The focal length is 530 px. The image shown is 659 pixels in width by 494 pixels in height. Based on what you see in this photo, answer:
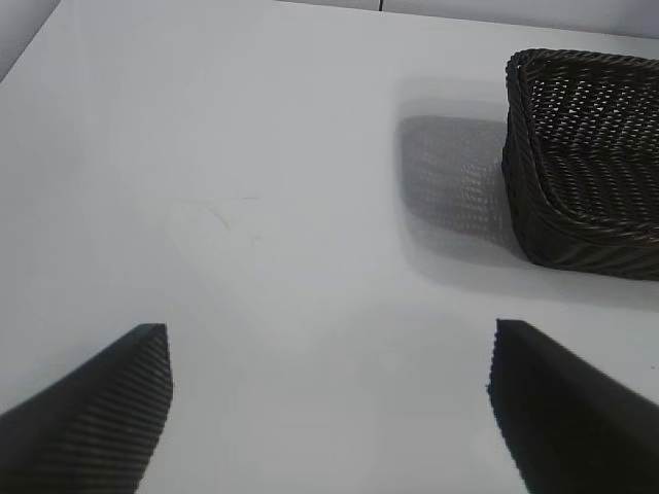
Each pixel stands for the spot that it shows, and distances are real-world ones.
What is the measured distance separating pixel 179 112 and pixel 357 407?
33.1 centimetres

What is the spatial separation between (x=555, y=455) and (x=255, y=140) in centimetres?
44.4

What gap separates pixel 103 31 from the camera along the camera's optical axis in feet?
1.939

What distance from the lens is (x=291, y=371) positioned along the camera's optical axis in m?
0.366

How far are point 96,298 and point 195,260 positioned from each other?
0.074m

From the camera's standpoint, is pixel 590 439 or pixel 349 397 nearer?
pixel 590 439

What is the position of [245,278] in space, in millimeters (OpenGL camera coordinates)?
(-69, -34, -409)

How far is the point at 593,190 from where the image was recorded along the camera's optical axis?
1.602 feet

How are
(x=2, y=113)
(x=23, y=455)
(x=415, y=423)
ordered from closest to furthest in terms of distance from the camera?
(x=23, y=455), (x=415, y=423), (x=2, y=113)

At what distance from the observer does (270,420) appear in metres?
0.344

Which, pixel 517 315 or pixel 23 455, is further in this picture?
pixel 517 315

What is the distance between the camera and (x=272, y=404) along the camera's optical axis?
0.350 meters

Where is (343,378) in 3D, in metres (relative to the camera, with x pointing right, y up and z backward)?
(0.005, -0.099, -0.366)

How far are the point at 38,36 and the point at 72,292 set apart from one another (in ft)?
1.125

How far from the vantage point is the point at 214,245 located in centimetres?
42.6

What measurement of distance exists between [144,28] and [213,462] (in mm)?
484

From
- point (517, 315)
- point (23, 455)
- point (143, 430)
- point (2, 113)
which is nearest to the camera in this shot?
point (23, 455)

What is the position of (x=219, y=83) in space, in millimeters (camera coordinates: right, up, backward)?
(-120, 156, -555)

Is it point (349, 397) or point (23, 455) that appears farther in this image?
point (349, 397)

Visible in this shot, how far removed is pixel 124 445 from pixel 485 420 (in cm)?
30.8

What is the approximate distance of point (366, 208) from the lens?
0.466 m

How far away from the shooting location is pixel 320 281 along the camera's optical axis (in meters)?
0.414

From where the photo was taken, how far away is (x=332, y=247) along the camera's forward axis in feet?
1.429
